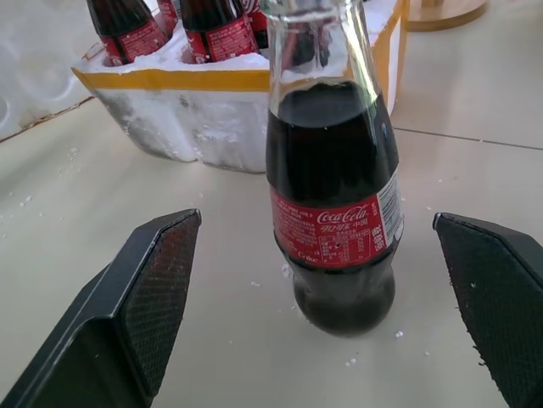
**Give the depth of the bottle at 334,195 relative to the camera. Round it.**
approx. 5 in

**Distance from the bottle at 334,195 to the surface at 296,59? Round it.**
approx. 2 in

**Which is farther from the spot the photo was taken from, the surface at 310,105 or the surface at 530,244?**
the surface at 310,105

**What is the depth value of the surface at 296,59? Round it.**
approx. 4 in

